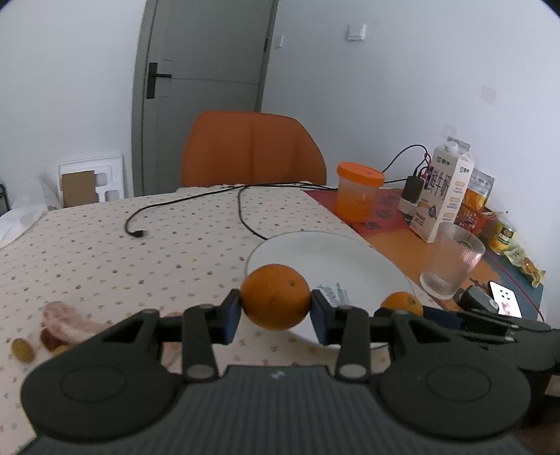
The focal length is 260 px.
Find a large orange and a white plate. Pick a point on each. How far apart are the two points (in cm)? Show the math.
Large orange: pixel (275, 293), depth ≈ 13.1 cm
White plate: pixel (335, 264), depth ≈ 35.6 cm
Offset in the image plane ≈ 8.3 cm
Depth offset = 35.6 − 13.1 = 22.5 cm
Total distance = √(offset in the image plane² + depth offset²) = √(8.3² + 22.5²) = 24.0 cm
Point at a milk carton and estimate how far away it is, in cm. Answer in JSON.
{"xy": [452, 165], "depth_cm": 41.4}
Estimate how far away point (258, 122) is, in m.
0.78
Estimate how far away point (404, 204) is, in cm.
62.5
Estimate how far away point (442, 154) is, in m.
0.44
